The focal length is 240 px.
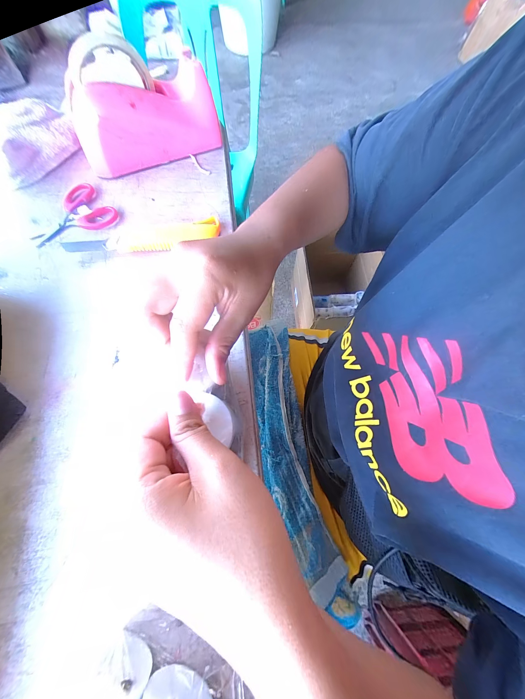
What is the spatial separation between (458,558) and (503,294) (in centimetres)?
17.9

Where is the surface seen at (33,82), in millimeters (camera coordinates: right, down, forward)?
(-1471, -1715, 1539)

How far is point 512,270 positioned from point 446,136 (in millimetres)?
118

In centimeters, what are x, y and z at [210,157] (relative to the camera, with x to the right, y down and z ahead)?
(-8.1, -29.9, 37.4)

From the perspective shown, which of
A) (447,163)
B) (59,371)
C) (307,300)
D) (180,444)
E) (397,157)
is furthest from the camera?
(307,300)

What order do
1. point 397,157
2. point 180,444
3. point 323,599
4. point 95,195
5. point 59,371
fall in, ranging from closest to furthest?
point 180,444 < point 397,157 < point 59,371 < point 323,599 < point 95,195

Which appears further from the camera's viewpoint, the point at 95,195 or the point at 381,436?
the point at 95,195

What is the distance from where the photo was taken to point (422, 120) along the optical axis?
19.4 centimetres

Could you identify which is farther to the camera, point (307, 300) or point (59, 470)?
point (307, 300)

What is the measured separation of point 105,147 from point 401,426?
0.491 metres

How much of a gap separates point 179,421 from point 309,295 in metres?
0.689

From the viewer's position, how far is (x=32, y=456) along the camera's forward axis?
236 mm

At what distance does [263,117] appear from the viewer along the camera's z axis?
1.487 m

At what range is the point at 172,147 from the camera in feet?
1.153

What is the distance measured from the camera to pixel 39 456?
23.7cm

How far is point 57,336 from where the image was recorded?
10.94 inches

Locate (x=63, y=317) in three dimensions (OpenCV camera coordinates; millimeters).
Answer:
(-238, -39, 286)

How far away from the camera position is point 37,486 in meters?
0.229

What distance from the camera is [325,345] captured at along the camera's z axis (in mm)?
453

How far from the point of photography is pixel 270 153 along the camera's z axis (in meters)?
1.432

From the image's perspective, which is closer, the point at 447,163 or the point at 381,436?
the point at 447,163

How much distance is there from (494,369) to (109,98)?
47.2 centimetres

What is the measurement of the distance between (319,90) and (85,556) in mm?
2645
